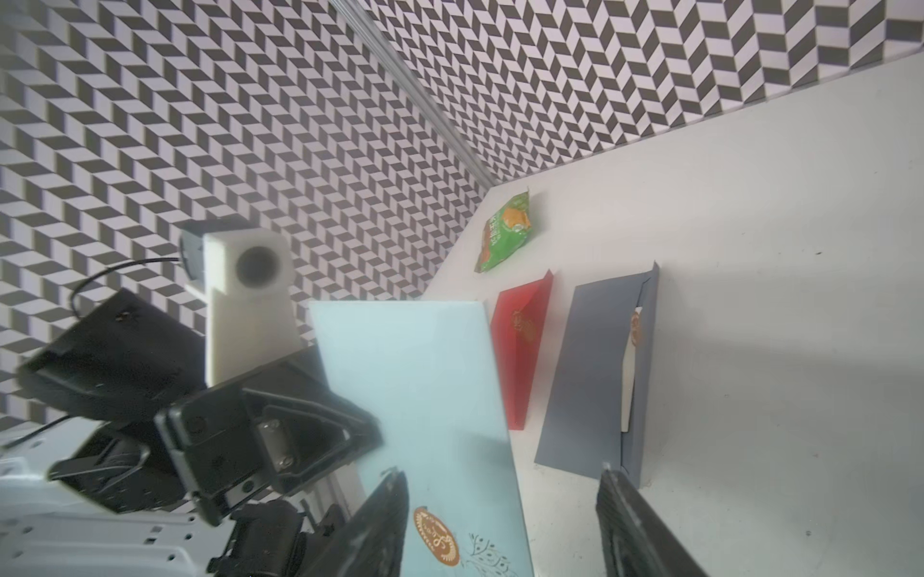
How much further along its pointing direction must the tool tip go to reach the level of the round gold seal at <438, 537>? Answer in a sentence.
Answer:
The forward offset of the round gold seal at <438, 537> from the gripper's fingertips along the gripper's pointing direction is 24 millimeters.
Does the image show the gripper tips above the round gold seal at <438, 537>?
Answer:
Yes.
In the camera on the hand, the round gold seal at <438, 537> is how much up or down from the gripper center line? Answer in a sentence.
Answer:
In the gripper's frame, the round gold seal at <438, 537> sits relative to its pointing line, up or down, at 68 millimeters down.
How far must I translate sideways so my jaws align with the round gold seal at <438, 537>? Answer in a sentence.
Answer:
Centering the tool tip on the round gold seal at <438, 537> calls for a sideways translation of 22 millimeters to the left.
